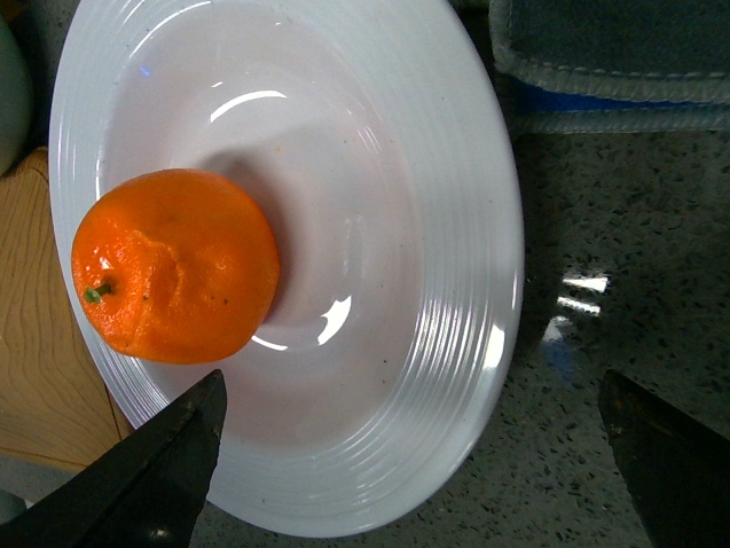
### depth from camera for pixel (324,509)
15.5 cm.

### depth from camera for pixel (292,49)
14.3 cm.

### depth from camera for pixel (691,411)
12.5 cm.

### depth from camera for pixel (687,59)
10.4 cm.

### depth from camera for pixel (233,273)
15.1 cm.

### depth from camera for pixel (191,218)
14.7 cm.

